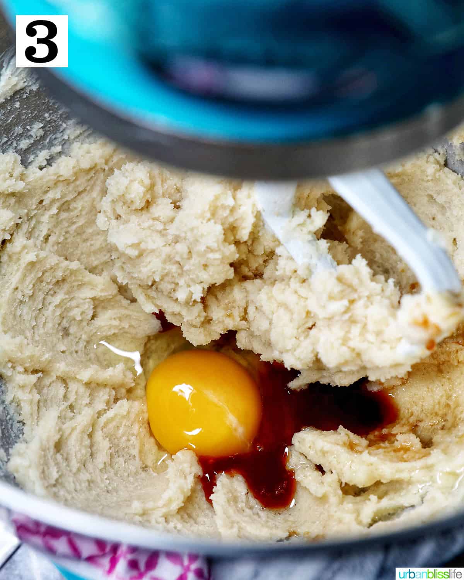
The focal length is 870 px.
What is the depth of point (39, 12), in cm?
15.2
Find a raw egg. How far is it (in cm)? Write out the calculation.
Position in the image: (203, 404)
Edge pixels: (148, 381), (258, 426)
Size in pixels = √((258 − 148)² + (426 − 381)²) = 119 px
Physical size ≈ 3.8 cm
Distance = focal length × physical size ÷ size in pixels = 870 × 3.8 ÷ 119 = 27.8 cm
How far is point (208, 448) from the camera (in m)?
0.277
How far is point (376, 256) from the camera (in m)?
0.282
